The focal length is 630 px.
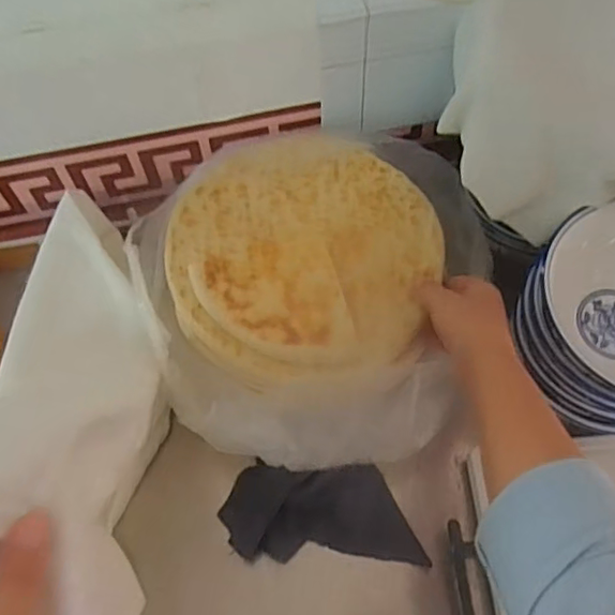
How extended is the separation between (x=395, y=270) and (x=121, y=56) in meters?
0.336

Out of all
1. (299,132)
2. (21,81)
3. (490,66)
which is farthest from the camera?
(299,132)

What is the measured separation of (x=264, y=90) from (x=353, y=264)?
0.197 metres

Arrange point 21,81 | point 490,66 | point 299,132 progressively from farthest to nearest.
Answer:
point 299,132 > point 21,81 > point 490,66

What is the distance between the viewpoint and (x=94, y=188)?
0.671 metres

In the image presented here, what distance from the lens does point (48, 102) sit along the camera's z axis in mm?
608

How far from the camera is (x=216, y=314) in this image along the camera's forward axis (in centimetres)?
55.8

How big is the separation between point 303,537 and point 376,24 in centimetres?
48.5

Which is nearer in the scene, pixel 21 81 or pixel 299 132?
pixel 21 81

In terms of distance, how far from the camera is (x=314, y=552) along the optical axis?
61.4 centimetres

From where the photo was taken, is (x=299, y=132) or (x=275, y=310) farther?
(x=299, y=132)

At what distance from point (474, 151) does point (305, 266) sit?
17.6cm

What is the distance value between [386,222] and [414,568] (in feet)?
1.095

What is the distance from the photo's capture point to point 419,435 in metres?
0.590

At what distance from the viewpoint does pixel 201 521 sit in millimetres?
624

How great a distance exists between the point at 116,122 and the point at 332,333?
0.310 meters

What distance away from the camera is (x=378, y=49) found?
1.987 ft

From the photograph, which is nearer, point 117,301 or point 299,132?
point 117,301

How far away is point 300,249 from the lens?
0.578m

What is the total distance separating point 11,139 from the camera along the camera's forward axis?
619mm

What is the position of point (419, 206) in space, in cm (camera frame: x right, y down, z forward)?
(10.7, -9.7, 60.5)

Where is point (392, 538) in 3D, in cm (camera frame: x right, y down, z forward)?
(8.2, 22.4, 61.0)

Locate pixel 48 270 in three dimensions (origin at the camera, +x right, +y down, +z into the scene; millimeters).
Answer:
(-243, -35, 591)
